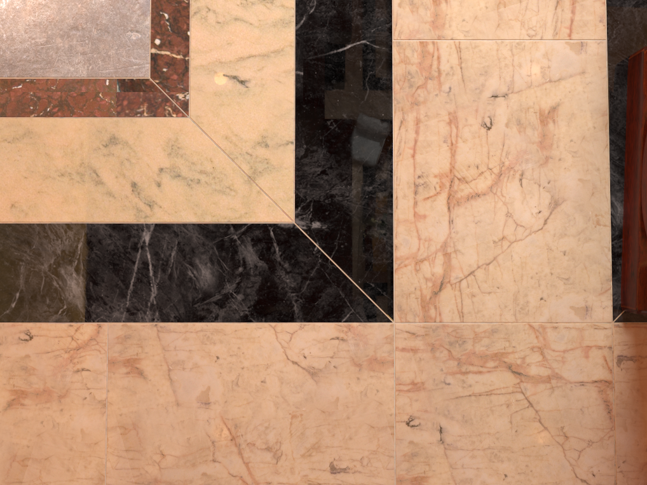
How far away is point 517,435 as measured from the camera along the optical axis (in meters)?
1.30

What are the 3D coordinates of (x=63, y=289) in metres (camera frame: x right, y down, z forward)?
(-0.60, 0.11, 1.30)

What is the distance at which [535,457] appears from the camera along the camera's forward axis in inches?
51.2

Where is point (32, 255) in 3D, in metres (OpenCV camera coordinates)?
(-0.67, 0.03, 1.30)

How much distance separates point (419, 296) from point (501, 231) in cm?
24

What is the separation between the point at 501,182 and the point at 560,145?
6.5 inches

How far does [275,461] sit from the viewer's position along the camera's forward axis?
130 centimetres

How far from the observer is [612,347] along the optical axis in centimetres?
130

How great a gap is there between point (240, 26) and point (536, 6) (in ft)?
2.28

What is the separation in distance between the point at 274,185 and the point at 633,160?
2.67ft

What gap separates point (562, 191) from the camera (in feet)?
4.26

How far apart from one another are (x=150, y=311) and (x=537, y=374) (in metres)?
0.90

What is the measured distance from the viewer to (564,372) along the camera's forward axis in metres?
1.30

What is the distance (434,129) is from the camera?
130 cm

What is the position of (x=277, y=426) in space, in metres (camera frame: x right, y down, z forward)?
(-0.10, 0.42, 1.30)

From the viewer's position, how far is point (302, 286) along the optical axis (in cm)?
130

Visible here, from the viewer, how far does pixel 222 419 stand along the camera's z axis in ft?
4.26

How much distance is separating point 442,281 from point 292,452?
20.4 inches
